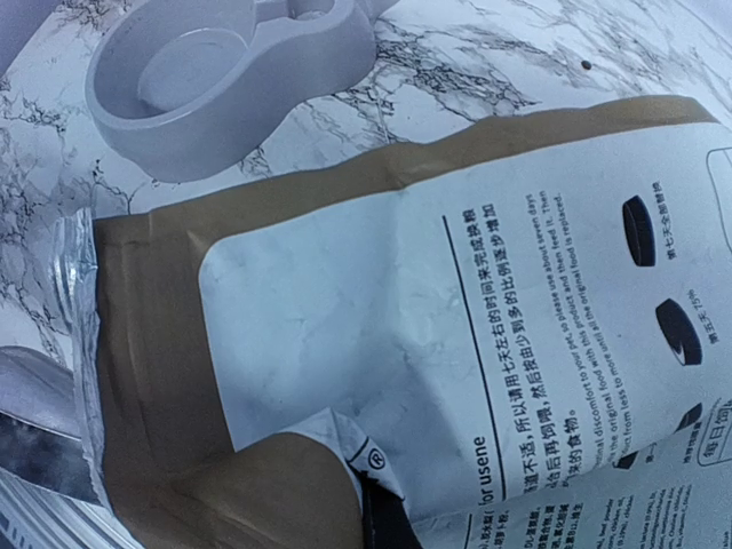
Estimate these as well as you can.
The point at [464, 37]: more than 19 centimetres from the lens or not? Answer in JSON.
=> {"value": true}
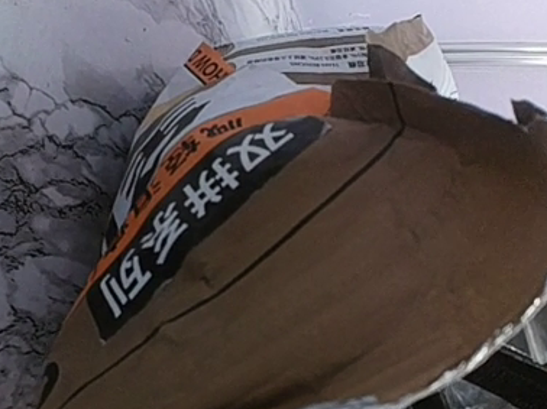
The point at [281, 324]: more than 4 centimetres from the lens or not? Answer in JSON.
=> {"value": true}
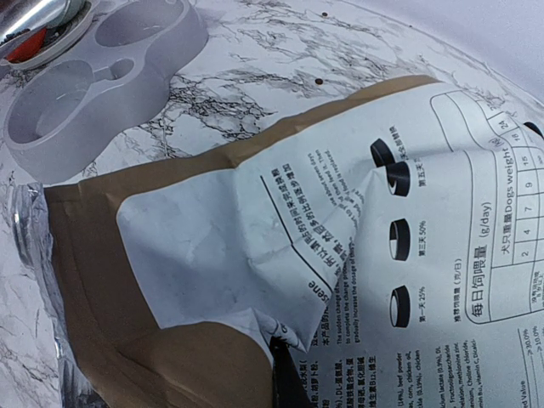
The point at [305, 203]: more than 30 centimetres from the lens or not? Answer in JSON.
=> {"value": false}
